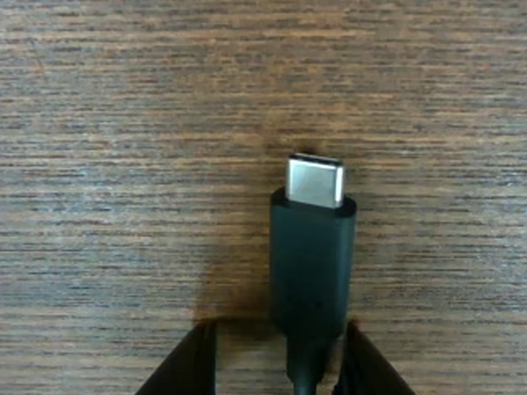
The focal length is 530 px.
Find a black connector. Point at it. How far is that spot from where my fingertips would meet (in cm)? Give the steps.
Where the fingertips would meet: pixel (275, 354), depth ≈ 9.5 cm
Black connector: pixel (312, 209), depth ≈ 7.4 cm
Forward = object depth − fingertip depth = 7.4 − 9.5 = -2.1 cm
Right of the fingertips ≈ 0.5 cm
Down from the fingertips ≈ -2.8 cm
Total distance = √(forward² + right² + down²) = √((-2.1)² + 0.5² + (-2.8)²) = 3.5 cm
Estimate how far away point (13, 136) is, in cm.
7.3
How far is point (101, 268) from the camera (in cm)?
8.4
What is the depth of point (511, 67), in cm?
6.7
